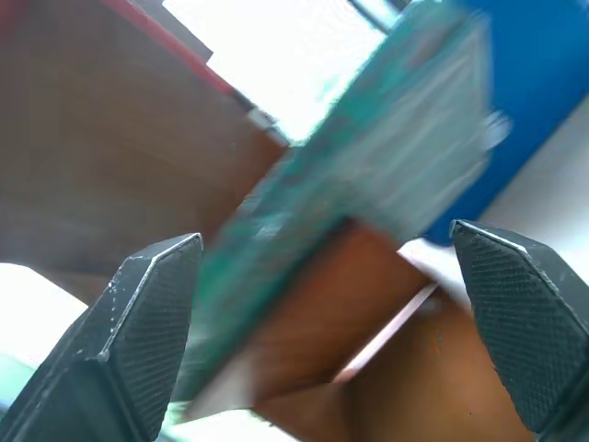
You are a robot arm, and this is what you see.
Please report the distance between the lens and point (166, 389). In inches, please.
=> Somewhere near 3.1 inches.
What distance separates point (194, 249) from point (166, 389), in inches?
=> Straight line: 1.4 inches.
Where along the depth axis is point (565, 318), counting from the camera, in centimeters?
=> Maybe 6.3 centimeters.
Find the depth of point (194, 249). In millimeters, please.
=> Close to 101 millimeters.
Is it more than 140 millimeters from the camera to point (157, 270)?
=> No.
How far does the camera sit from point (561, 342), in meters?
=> Depth: 0.063 meters.
